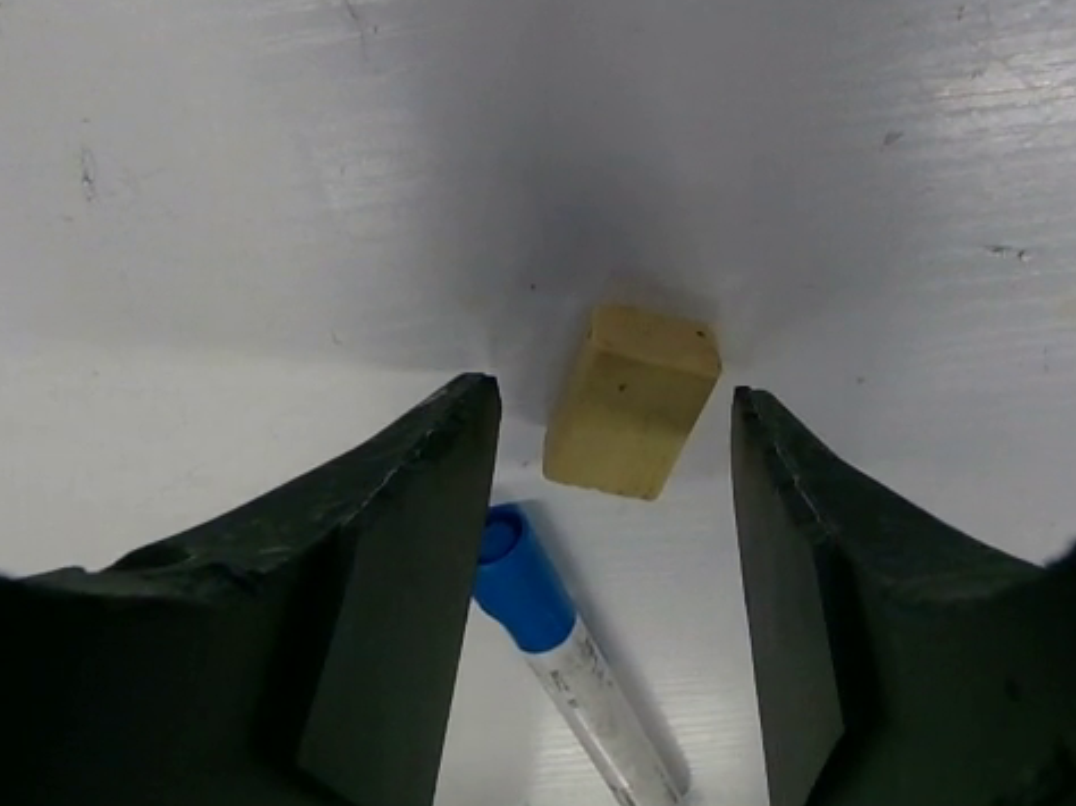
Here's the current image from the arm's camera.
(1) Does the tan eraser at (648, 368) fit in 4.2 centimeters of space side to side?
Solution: Yep
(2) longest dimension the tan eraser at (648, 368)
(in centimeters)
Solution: 3.3 centimeters.
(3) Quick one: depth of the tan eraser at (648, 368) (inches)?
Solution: Roughly 5.5 inches from the viewpoint.
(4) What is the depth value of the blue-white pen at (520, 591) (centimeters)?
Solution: Close to 17.7 centimeters.
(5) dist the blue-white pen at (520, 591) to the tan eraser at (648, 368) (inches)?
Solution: Roughly 2.5 inches in a straight line.
